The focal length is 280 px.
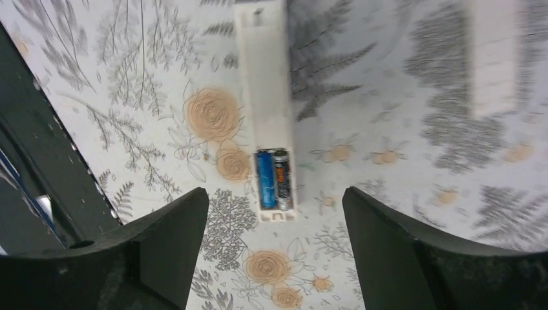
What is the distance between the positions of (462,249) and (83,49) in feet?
0.777

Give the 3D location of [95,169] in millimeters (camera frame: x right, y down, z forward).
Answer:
(-147, 9, 225)

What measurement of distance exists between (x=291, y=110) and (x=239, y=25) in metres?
0.067

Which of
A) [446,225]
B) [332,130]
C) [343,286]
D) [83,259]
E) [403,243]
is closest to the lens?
[83,259]

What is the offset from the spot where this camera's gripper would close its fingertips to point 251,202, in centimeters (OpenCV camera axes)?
(-2.0, 1.8, 8.1)

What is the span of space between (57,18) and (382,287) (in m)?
0.244

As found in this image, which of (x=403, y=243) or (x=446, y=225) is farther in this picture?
(x=446, y=225)

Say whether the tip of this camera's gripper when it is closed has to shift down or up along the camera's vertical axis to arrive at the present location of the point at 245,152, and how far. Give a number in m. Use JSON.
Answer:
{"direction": "up", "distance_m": 0.023}

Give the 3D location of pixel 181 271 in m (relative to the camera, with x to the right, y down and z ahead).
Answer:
(-0.037, 0.044, 0.108)

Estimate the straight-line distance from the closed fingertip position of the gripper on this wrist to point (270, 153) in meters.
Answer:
0.046

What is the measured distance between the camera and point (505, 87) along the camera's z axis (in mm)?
187

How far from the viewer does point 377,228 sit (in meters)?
0.100

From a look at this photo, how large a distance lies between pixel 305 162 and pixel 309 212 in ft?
0.148

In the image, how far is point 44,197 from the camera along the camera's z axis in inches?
9.26

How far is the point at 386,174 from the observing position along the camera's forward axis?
0.215m

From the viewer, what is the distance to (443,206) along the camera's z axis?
22.4cm

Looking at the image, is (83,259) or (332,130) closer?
(83,259)

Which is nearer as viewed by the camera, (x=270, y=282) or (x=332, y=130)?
(x=332, y=130)

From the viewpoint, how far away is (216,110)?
0.202 m

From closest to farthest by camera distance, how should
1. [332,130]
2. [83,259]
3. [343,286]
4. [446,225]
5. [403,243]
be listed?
[83,259], [403,243], [332,130], [446,225], [343,286]

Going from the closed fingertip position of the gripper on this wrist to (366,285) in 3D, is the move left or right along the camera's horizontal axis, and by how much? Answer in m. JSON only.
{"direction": "right", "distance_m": 0.037}

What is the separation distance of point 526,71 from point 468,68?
0.038m

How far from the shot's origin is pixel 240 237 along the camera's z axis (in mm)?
245

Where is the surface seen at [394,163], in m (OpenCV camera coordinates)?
(0.089, 0.004, 0.212)

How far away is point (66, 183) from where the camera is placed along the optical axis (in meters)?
0.231

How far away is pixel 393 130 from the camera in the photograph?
0.202 meters

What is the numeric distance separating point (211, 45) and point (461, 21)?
160 millimetres
